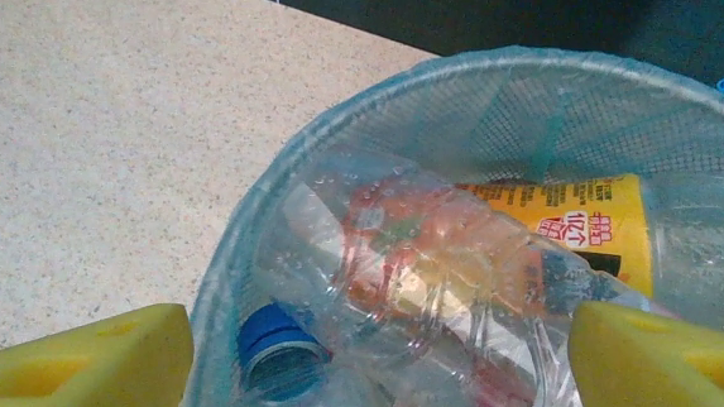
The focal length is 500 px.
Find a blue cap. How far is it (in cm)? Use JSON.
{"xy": [273, 344], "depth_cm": 16.5}
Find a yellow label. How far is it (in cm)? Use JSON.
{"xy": [595, 215], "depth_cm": 18.4}
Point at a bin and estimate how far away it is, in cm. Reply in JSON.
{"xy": [512, 113], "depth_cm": 22.9}
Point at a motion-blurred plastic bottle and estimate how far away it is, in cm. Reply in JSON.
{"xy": [686, 239], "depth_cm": 18.2}
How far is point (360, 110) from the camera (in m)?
0.207
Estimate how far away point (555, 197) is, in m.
0.199
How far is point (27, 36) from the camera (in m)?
0.604
